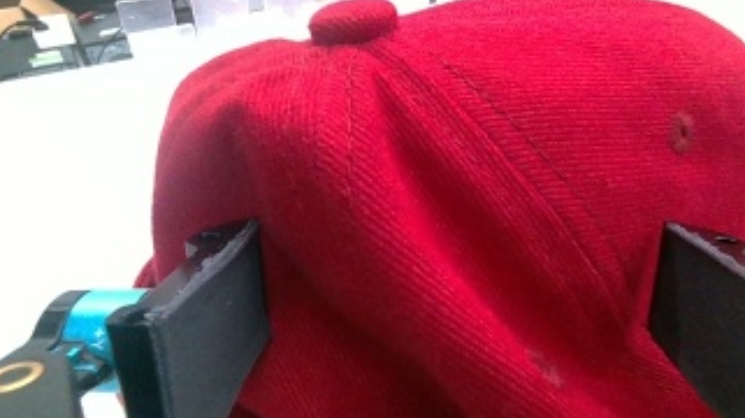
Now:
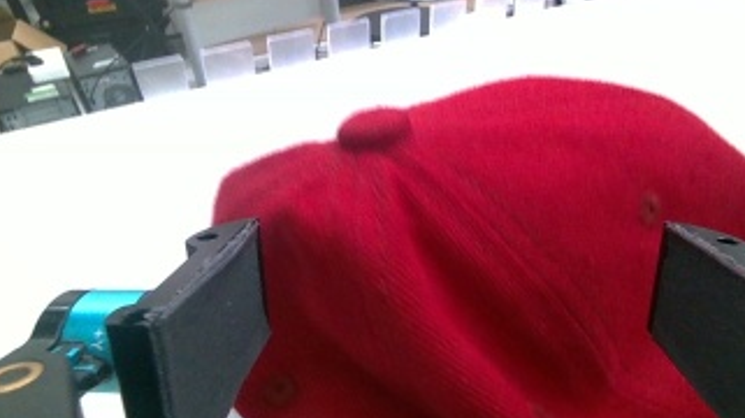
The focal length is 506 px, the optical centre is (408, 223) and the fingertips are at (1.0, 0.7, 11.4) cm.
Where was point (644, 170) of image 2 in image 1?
[676, 89]
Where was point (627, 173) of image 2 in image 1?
[657, 90]
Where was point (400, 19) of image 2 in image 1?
out of view
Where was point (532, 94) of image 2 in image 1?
out of view
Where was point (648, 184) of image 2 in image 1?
[681, 105]
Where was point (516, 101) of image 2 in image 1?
[527, 4]
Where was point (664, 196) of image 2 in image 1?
[700, 120]
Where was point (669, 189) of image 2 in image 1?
[705, 113]
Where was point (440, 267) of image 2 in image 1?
[423, 181]
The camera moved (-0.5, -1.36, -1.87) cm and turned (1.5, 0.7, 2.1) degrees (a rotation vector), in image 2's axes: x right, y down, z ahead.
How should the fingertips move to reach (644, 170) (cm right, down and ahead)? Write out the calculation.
Same point in image 1: (676, 89)
Lens distortion: small
Without the rotation = (676, 89) rotated by (-1.5, -0.7, -2.1) degrees = (662, 94)
Disparity in y = 94 - 170 = -76 px
Pixels from centre = 94 - 223 = -129 px
Depth = (focal length × move down - pixels from centre × move ahead) / disparity = (506 × (-1.36) - (-129) × (-1.87)) / (-76) = (-688.16 - 241.23) / (-76) = -929.39 / (-76) = 12.2 cm
Right of the camera = (x - centre x) × depth / focal length = (644 - 408) × 12.2 / 506 = 5.7 cm
Down from the camera = (y - centre y) × depth / focal length = (170 - 223) × 12.2 / 506 = -1.3 cm
Offset = (right, down, depth) - fingertips = (5.7, -1.3, 12.2) - (1.0, 0.7, 11.4) = (4.7, -2.0, 0.8) cm
Between the fingers? maybe
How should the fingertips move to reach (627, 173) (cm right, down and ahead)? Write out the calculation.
Same point in image 1: (657, 90)
Lens distortion: small
Without the rotation = (657, 90) rotated by (-1.5, -0.7, -2.1) degrees = (643, 96)
Disparity in y = 96 - 173 = -77 px
Pixels from centre = 96 - 223 = -127 px
Depth = (focal length × move down - pixels from centre × move ahead) / disparity = (506 × (-1.36) - (-127) × (-1.87)) / (-77) = (-688.16 - 237.49) / (-77) = -925.65 / (-77) = 12.0 cm
Right of the camera = (x - centre x) × depth / focal length = (627 - 408) × 12.0 / 506 = 5.2 cm
Down from the camera = (y - centre y) × depth / focal length = (173 - 223) × 12.0 / 506 = -1.2 cm
Offset = (right, down, depth) - fingertips = (5.2, -1.2, 12.0) - (1.0, 0.7, 11.4) = (4.2, -1.9, 0.6) cm
Between the fingers? maybe
